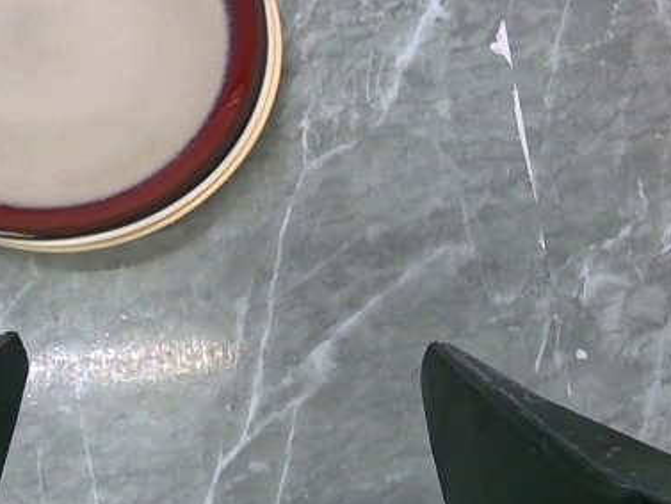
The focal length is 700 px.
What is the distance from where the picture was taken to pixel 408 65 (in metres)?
0.367

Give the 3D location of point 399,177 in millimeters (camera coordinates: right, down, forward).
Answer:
(30, -37, 350)

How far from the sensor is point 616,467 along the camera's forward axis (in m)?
0.085

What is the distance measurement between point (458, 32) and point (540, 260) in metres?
0.126

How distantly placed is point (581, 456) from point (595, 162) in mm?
301

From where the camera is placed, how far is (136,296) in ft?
1.048

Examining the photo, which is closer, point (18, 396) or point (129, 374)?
point (18, 396)

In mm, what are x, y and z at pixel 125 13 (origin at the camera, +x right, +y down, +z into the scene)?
(-99, -113, 322)

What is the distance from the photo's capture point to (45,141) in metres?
0.299

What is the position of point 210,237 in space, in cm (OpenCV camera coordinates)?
(-6.0, -0.7, 33.1)

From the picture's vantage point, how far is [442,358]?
0.461 ft

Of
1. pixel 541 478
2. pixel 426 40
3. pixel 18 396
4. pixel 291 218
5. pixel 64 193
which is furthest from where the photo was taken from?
pixel 426 40

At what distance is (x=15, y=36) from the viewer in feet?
1.001

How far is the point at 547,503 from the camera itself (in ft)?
0.295

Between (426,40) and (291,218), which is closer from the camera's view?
(291,218)

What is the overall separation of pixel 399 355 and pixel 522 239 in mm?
83

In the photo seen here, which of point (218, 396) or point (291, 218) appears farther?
point (291, 218)

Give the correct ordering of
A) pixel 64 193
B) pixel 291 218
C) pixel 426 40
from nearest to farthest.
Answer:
pixel 64 193
pixel 291 218
pixel 426 40

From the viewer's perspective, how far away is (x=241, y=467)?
1.004 feet

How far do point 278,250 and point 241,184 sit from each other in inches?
1.49

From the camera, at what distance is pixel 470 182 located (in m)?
0.354

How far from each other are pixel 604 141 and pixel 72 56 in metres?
0.263

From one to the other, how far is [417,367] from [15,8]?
0.818 ft
